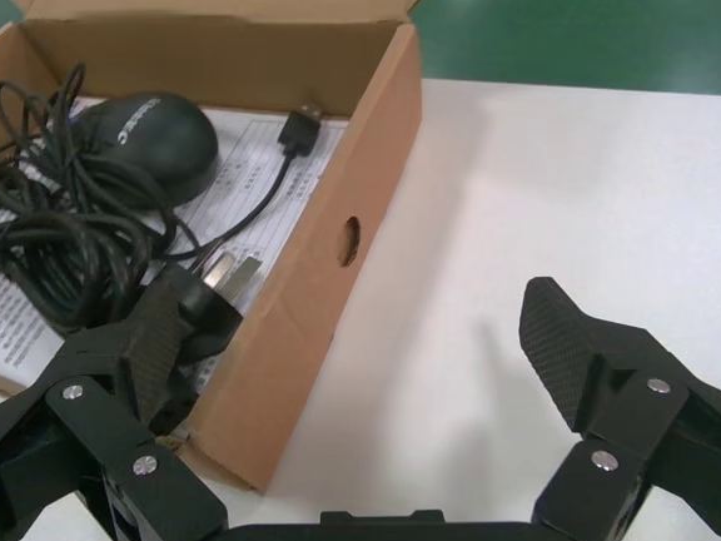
1. Is the storage box at 338,251 less than 10 inches out from the lens?
Yes
2. 2 inches: is the spot at pixel 213,531 farther than that from the camera?
Yes
3. What distance separates the spot at pixel 720,398 from the camera?
4.0 inches
